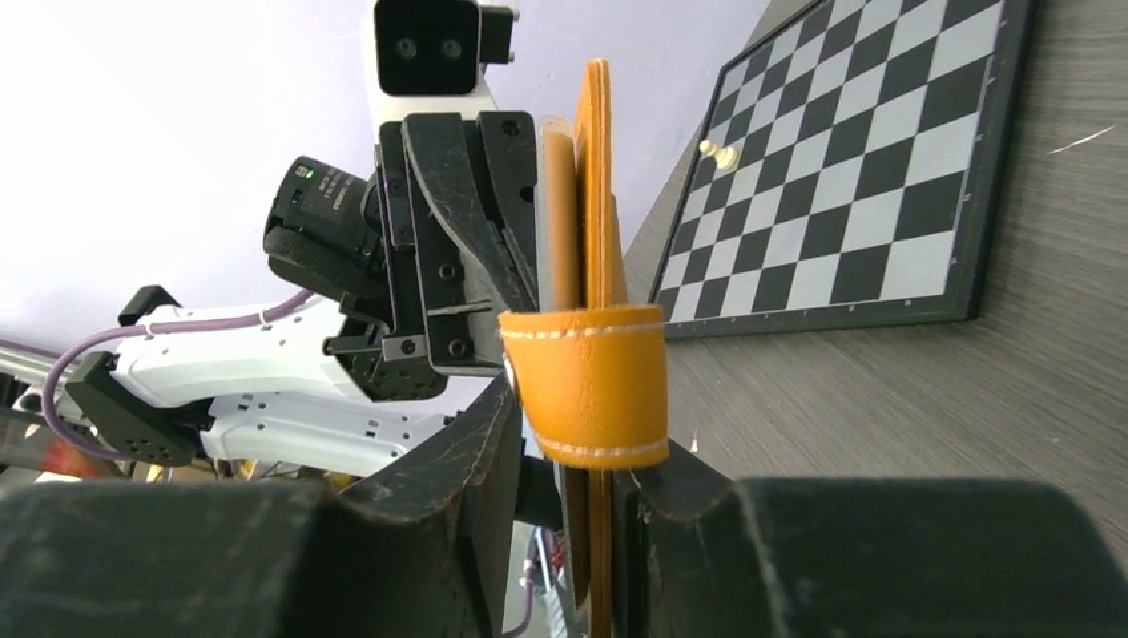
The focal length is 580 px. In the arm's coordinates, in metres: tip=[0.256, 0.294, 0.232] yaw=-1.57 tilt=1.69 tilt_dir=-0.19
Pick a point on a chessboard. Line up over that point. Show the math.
Chessboard: pixel (832, 229)
Going straight down, the gripper lands at: (1047, 601)
Offset right in the picture: about 0.027 m (as if seen from straight overhead; perspective puts the point's pixel left of the landing spot)
Offset up in the picture: about 0.221 m
Picture right, in the arm's axes = (cos(yaw), sin(yaw)) = (cos(-1.57), sin(-1.57)) = (0.001, -1.000)
Picture up, in the arm's axes = (-sin(yaw), cos(yaw)) = (1.000, 0.001)
Move = offset right * picture right + offset up * picture up = 0.027 * (0.001, -1.000) + 0.221 * (1.000, 0.001) = (0.221, -0.027) m
Target = tip + move = (0.256, 0.294) + (0.221, -0.027) = (0.477, 0.267) m
Length of the move = sqrt(0.221^2 + (-0.027)^2) = 0.223 m
Lined up before the move (within 0.02 m)? 0.223 >= 0.02, so no
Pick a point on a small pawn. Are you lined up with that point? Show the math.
Small pawn: pixel (726, 156)
Going straight down, the gripper lands at: (1047, 601)
Offset right in the picture: about -0.004 m
Offset up in the picture: about 0.391 m
Picture right, in the arm's axes = (cos(yaw), sin(yaw)) = (cos(-1.57), sin(-1.57)) = (0.001, -1.000)
Picture up, in the arm's axes = (-sin(yaw), cos(yaw)) = (1.000, 0.001)
Move = offset right * picture right + offset up * picture up = -0.004 * (0.001, -1.000) + 0.391 * (1.000, 0.001) = (0.391, 0.004) m
Target = tip + move = (0.256, 0.294) + (0.391, 0.004) = (0.647, 0.298) m
Length of the move = sqrt(0.391^2 + 0.004^2) = 0.391 m
Lined up (within 0.02 m)? 0.391 >= 0.02, so no
